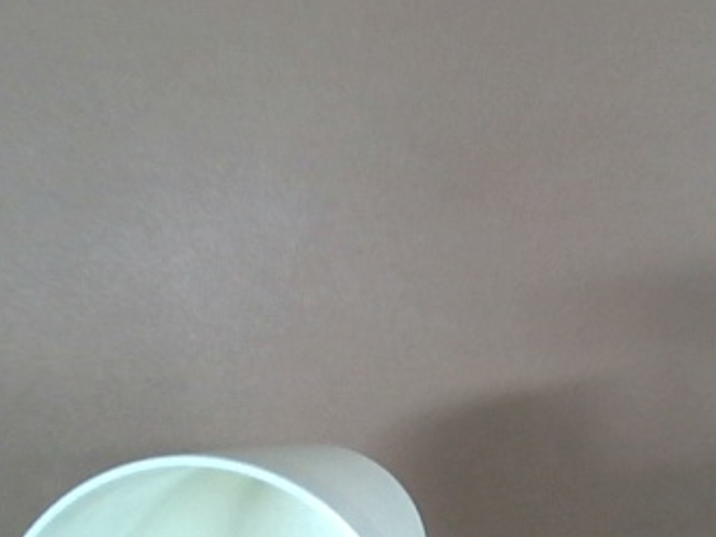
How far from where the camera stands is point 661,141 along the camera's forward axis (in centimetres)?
28.0

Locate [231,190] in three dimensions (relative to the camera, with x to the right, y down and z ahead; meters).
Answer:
(-0.043, -0.027, 0.306)

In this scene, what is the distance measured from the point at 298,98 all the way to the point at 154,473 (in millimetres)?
178

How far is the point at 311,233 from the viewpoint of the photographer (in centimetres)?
30.1

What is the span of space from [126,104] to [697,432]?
0.232 m

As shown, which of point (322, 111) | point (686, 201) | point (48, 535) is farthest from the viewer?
point (322, 111)

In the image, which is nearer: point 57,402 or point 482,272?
point 482,272

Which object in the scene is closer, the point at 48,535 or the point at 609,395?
the point at 48,535

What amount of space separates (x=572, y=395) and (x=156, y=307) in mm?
152

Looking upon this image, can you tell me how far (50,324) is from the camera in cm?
31.8

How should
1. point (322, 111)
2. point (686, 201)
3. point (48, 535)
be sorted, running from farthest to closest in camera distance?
point (322, 111)
point (686, 201)
point (48, 535)

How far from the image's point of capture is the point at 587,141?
284 millimetres

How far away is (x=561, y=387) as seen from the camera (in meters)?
0.285

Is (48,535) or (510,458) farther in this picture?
(510,458)

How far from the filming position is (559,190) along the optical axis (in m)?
0.286

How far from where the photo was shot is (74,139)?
0.316 metres

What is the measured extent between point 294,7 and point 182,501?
181mm

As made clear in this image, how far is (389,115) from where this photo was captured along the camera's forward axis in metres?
0.296

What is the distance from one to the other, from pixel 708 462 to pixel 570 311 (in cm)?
7.2

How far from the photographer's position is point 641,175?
28.1cm

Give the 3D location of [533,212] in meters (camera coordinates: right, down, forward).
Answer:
(0.061, -0.019, 0.288)

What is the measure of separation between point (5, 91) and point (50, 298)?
0.245 ft

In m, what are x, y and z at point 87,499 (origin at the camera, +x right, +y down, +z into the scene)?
(-0.045, 0.039, 0.144)
